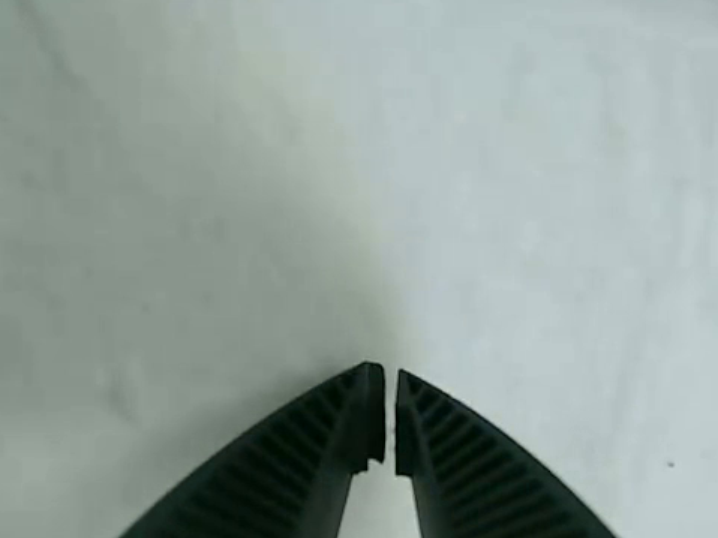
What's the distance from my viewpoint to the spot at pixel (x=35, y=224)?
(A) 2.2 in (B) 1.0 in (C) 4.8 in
C
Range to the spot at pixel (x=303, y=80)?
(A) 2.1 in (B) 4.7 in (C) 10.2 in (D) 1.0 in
B
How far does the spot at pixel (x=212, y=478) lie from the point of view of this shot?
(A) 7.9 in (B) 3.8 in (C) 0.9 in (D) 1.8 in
B
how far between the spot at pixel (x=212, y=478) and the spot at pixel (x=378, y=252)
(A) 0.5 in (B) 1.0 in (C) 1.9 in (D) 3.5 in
C
